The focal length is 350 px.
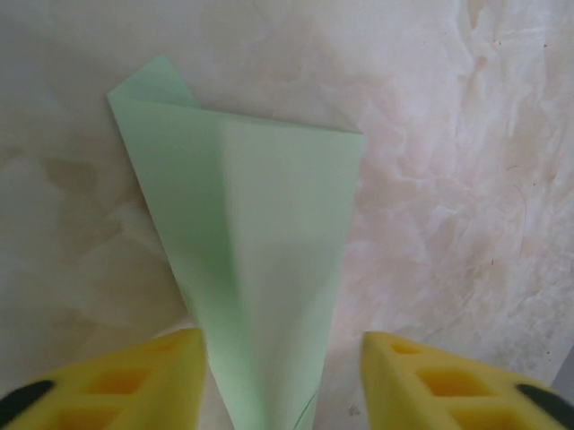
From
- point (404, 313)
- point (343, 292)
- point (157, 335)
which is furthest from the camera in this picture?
point (404, 313)

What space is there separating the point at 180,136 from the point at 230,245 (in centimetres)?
2.7

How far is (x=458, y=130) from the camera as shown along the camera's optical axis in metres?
0.148

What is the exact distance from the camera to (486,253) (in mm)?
208

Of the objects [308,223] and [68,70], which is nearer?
[68,70]

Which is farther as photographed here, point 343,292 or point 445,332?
point 445,332

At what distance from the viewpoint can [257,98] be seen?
3.58 inches

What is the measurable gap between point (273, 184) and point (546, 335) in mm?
423

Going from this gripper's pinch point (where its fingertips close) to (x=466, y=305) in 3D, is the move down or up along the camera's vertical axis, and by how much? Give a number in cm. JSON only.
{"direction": "down", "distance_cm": 2.0}

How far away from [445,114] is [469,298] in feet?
0.427

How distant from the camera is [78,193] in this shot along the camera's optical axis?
7.5 centimetres

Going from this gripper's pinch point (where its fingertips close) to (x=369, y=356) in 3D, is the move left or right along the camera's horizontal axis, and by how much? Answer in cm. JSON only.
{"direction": "right", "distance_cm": 2.0}

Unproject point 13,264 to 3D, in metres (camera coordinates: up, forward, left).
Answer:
(-0.010, 0.072, 0.056)

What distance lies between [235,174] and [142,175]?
0.068 feet

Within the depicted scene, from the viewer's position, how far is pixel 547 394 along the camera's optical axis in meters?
0.060

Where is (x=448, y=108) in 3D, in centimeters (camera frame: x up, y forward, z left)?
(4.3, 13.9, -6.6)

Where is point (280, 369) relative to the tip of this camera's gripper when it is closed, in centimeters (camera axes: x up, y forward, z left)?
(-1.5, 2.1, 0.1)

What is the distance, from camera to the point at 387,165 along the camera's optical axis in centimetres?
13.0

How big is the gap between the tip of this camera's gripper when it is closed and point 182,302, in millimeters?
31

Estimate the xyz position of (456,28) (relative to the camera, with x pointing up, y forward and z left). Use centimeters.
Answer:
(6.8, 12.6, -6.3)

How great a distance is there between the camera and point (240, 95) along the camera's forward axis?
0.088 metres

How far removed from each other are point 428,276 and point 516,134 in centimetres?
8.6

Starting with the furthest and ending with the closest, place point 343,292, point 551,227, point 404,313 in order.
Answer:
point 551,227, point 404,313, point 343,292

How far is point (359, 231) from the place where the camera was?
0.133 m

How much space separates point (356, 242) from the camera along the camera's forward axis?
5.28 inches

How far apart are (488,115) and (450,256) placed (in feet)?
0.234

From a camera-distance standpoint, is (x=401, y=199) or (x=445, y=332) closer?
(x=401, y=199)
